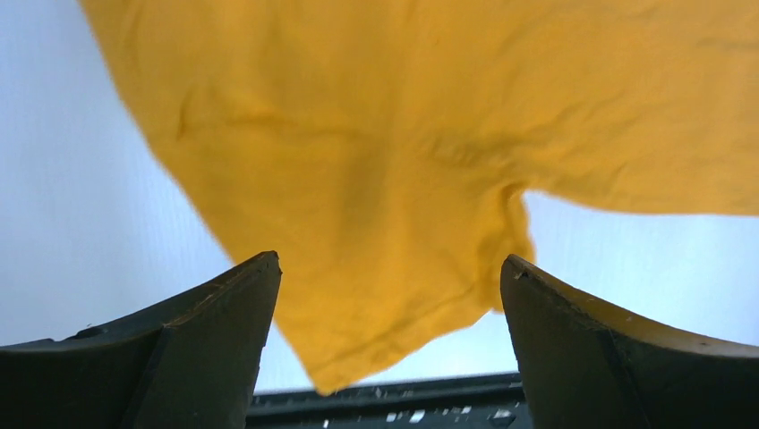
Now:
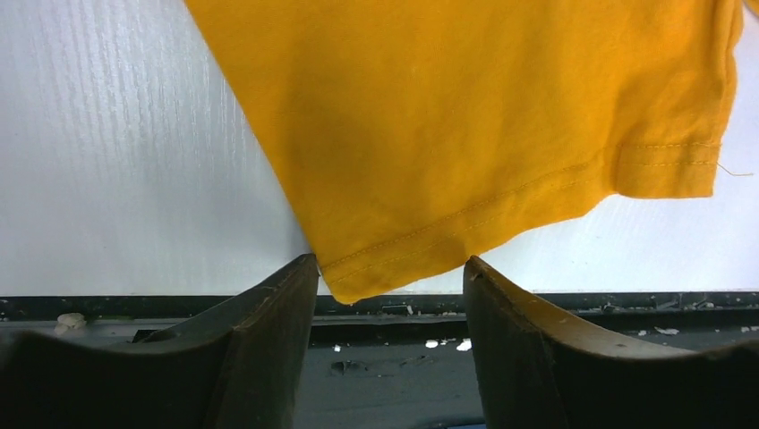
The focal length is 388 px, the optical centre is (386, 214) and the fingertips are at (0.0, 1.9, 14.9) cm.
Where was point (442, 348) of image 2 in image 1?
[398, 422]
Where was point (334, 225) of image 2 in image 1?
[313, 346]
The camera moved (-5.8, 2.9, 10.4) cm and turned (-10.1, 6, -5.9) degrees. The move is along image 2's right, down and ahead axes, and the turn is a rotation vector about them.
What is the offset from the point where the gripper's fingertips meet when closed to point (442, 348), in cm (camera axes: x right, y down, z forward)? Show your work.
Same point in image 1: (398, 422)
Lens distortion: small
With the camera's turn undone = (398, 422) rotated by (10.1, -6, 5.9) degrees = (341, 340)
Disparity in x = 341 - 442 = -101 px
Pixels from centre = 341 - 386 = -45 px
Depth = (focal length × move right - pixels from centre × move ahead) / disparity = (388 × (-5.8) - (-45) × 10.4) / (-101) = (-2250.4 - (-468)) / (-101) = -1782.4 / (-101) = 17.6 cm
Right of the camera = (x - centre x) × depth / focal length = (442 - 386) × 17.6 / 388 = 2.5 cm
Down from the camera = (y - centre y) × depth / focal length = (348 - 214) × 17.6 / 388 = 6.1 cm
Offset = (right, down, depth) - fingertips = (2.5, 6.1, 17.6) - (0.0, 1.9, 14.9) = (2.5, 4.2, 2.7) cm
If I closed now, would that point be between the fingertips? no
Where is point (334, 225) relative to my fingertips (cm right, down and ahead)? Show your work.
Same point in image 1: (313, 346)
Lens distortion: small
With the camera's turn undone = (313, 346) rotated by (10.1, -6, 5.9) degrees = (264, 266)
Disparity in x = 264 - 334 = -70 px
Pixels from centre = 264 - 386 = -122 px
Depth = (focal length × move right - pixels from centre × move ahead) / disparity = (388 × (-5.8) - (-122) × 10.4) / (-70) = (-2250.4 - (-1268.8)) / (-70) = -981.6 / (-70) = 14.0 cm
Right of the camera = (x - centre x) × depth / focal length = (334 - 386) × 14.0 / 388 = -1.9 cm
Down from the camera = (y - centre y) × depth / focal length = (225 - 214) × 14.0 / 388 = 0.4 cm
Offset = (right, down, depth) - fingertips = (-1.9, 0.4, 14.0) - (0.0, 1.9, 14.9) = (-1.9, -1.5, -0.9) cm
If I closed now, would that point be between the fingertips? maybe
